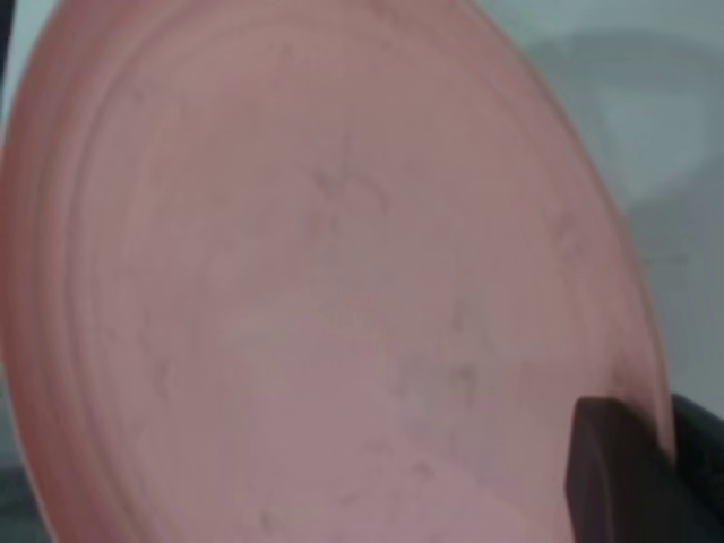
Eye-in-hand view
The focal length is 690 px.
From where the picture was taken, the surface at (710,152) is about 8in away.
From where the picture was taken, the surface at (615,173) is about 9in away.
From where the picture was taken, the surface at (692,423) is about 4in away.
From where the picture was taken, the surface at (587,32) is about 9in away.
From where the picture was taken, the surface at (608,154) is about 9in away.
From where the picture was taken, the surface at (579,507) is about 5in away.
